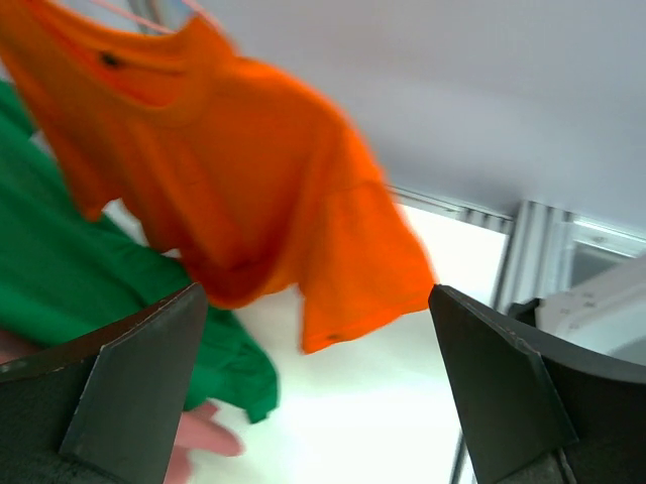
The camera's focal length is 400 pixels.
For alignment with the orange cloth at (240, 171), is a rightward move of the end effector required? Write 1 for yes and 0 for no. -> 0
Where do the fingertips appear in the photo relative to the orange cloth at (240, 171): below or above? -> below
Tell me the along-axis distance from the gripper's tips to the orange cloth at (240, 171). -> 13.6 cm
